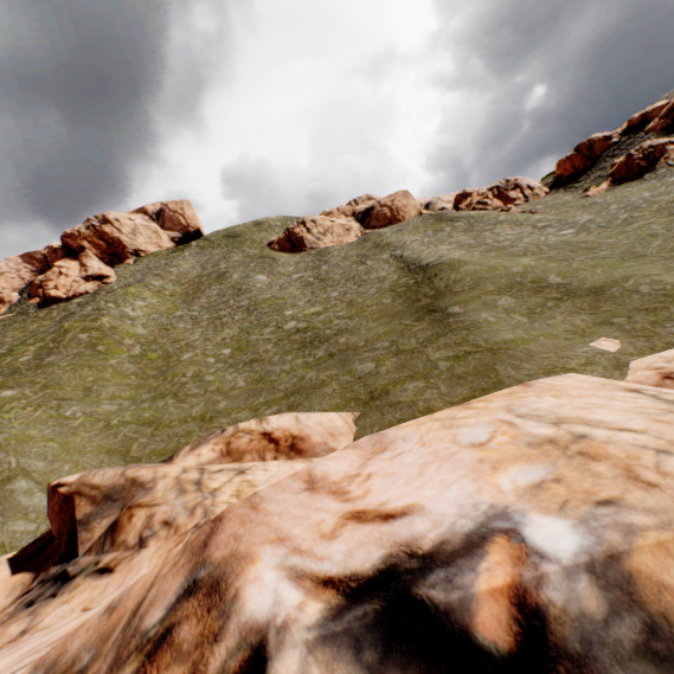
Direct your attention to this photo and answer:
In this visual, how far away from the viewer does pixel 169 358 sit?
31524mm

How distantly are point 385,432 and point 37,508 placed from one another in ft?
56.4

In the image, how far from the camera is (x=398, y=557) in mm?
2614

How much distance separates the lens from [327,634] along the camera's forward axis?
84.2 inches

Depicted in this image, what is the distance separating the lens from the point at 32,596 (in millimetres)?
9191

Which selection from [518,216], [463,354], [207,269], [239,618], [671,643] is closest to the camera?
[671,643]

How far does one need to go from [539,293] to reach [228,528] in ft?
71.8

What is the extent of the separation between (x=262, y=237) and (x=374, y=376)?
5994 centimetres

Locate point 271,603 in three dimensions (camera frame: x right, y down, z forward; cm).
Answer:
(-42, 173, 244)

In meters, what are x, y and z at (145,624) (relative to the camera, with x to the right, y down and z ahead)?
(-1.52, 2.27, 2.95)

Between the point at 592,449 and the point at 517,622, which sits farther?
the point at 592,449

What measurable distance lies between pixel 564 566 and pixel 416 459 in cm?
203

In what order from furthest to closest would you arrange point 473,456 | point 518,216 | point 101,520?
point 518,216, point 101,520, point 473,456

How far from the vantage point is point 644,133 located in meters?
47.2

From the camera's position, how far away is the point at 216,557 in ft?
10.2

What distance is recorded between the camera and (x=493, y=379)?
14766 millimetres

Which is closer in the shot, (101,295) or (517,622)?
(517,622)

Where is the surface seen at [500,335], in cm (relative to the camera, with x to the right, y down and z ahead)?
(763, -5, 1792)

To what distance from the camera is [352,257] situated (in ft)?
150

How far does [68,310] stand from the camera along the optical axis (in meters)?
58.4

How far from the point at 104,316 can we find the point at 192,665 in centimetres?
4211

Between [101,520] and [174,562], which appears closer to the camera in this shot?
[174,562]

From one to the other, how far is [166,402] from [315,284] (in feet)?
70.1
